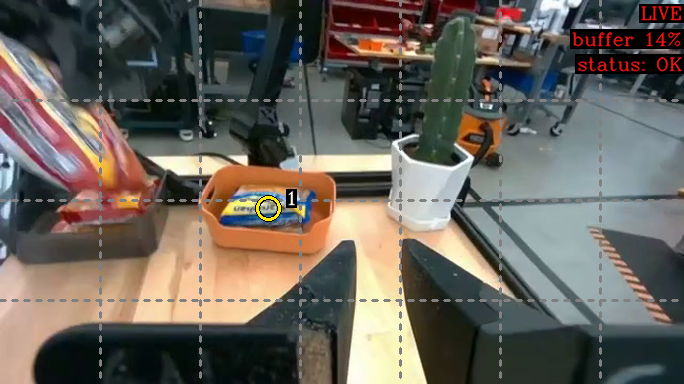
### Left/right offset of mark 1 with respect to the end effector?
Left by 123mm

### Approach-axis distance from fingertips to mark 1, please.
379mm

